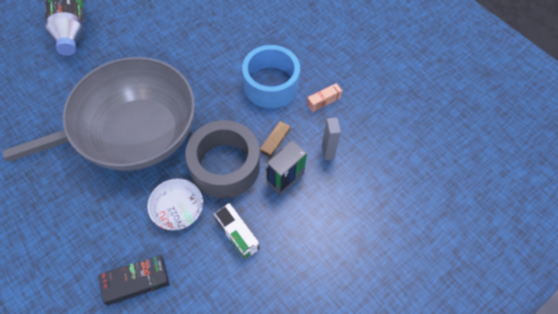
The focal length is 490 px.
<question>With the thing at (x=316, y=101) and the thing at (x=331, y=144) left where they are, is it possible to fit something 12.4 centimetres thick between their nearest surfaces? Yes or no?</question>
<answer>no</answer>
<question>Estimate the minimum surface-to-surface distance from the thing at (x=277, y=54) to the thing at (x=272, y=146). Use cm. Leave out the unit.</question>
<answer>3.3</answer>
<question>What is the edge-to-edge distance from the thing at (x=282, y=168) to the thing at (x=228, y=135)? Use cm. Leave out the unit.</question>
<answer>1.6</answer>
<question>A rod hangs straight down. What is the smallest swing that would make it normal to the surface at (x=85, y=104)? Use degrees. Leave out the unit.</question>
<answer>61</answer>
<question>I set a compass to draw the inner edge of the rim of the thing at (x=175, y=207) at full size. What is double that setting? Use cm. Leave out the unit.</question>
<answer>7.6</answer>
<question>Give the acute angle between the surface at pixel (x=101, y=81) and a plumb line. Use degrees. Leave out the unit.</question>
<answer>23</answer>
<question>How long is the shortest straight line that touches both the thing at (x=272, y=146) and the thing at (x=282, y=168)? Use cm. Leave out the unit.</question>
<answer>2.6</answer>
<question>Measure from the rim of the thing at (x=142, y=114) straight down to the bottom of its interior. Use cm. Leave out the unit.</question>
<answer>6.0</answer>
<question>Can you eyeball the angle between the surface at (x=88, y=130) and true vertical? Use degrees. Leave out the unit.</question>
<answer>41</answer>
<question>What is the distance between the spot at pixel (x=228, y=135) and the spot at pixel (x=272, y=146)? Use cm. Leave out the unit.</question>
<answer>7.0</answer>
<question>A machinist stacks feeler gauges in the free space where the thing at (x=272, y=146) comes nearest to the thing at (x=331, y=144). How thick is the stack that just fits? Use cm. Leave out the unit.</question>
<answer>5.7</answer>
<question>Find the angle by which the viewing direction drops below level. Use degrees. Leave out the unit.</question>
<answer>62</answer>
